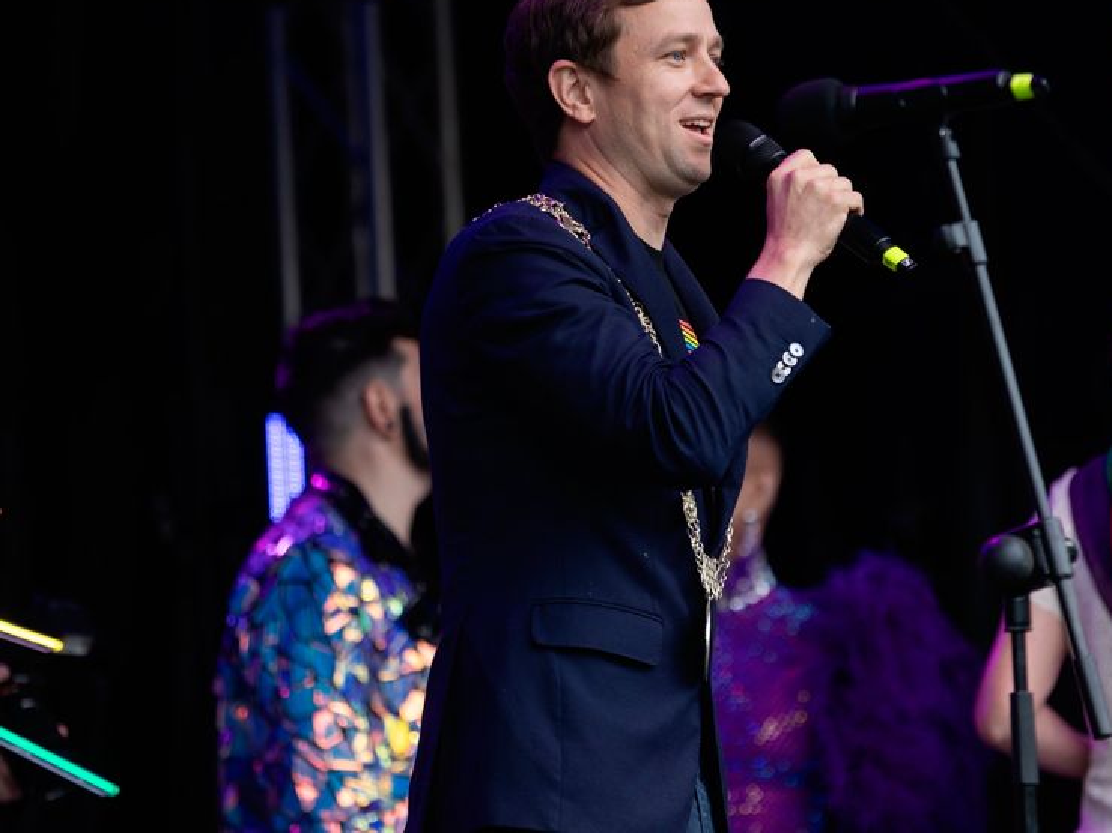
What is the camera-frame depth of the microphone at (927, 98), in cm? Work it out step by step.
Edge pixels: (777, 118), (1046, 79)
Actual size across the line of sight ~ 25.0 cm
Size in pixels = sqrt((1046 - 777)**2 + (118 - 79)**2) = 272 px
Focal length ~ 5720 px
Depth = focal length * actual size / size in pixels = 5720 * 25.0 / 272 = 525.7 cm
